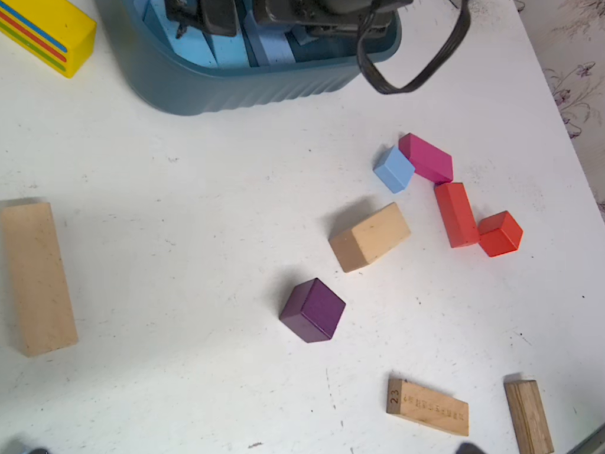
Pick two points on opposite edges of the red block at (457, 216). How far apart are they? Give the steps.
Real size ≈ 6.1 cm
Edge pixels: (447, 183), (467, 245)
Size in pixels = √((467 - 447)² + (245 - 183)²) = 65 px
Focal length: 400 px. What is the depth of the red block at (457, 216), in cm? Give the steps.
Depth = focal length × real size / size in pixels = 400 × 6.1 / 65 = 37.5 cm
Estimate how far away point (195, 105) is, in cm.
27.1
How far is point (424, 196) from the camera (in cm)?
39.9
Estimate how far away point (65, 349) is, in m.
0.219
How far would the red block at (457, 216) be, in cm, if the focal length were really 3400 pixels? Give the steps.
Depth = focal length × real size / size in pixels = 3400 × 6.1 / 65 = 319.1 cm
